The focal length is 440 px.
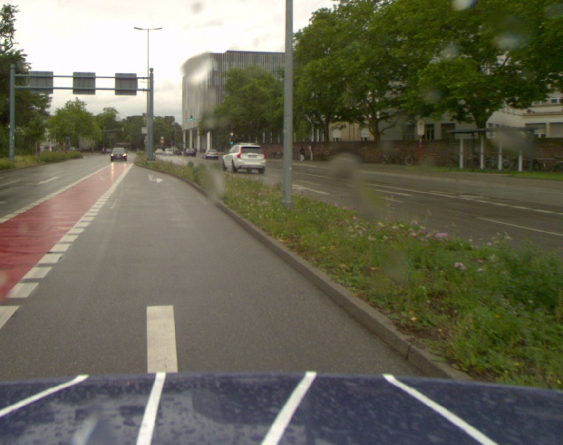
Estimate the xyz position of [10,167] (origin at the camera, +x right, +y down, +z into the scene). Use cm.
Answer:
(-1843, -344, 2673)

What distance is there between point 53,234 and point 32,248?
1219mm

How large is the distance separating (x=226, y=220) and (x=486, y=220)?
20.9 feet

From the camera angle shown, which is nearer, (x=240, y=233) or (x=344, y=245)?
(x=344, y=245)

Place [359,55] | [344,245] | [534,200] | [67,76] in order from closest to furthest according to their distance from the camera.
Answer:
[344,245] < [534,200] < [67,76] < [359,55]

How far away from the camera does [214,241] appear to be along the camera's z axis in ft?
26.1

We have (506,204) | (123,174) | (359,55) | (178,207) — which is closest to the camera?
(178,207)

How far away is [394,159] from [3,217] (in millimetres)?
38998

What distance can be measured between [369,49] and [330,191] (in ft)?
75.5

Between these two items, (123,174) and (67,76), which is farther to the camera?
(67,76)

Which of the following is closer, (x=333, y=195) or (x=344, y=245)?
(x=344, y=245)

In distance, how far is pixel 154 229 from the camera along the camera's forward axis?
889 centimetres

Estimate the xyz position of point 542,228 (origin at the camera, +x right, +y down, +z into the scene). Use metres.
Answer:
(5.34, 0.00, 11.58)

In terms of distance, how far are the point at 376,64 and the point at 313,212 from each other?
3046cm

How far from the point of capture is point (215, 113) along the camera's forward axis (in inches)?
2885

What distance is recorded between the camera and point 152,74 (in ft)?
106

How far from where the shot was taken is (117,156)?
1717 inches

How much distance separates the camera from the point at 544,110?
62.0 meters

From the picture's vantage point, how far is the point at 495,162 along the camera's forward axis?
122 feet

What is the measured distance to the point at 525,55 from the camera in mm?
28389

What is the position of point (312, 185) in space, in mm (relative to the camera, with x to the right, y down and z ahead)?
(1118, -1666, 20574)

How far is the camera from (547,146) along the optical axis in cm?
3480

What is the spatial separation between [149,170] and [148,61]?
1496 cm
